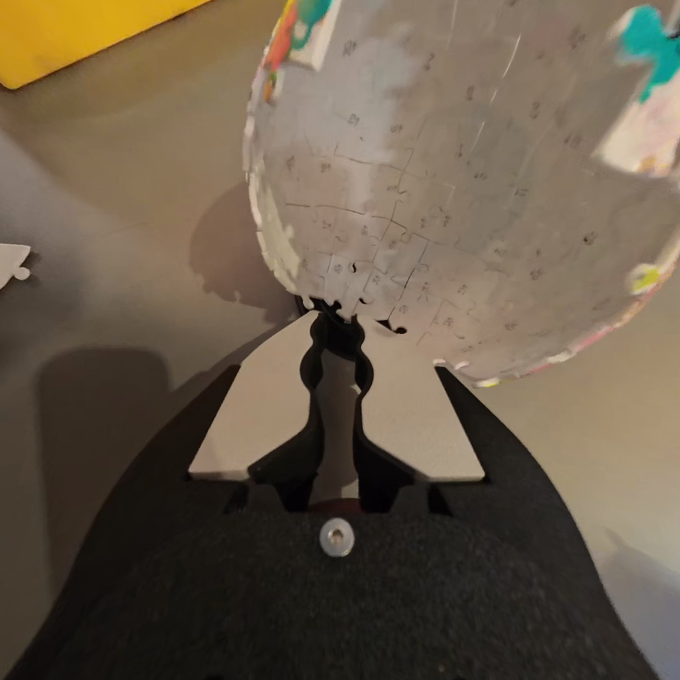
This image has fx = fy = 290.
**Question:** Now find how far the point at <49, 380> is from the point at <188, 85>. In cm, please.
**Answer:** Looks like 17.9 cm.

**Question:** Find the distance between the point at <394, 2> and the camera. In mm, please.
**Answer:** I'd estimate 72 mm.

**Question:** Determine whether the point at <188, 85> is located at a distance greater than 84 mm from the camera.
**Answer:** Yes

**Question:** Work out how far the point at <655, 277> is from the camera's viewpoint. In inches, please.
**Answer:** Around 2.4 in.

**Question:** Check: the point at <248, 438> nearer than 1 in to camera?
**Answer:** No

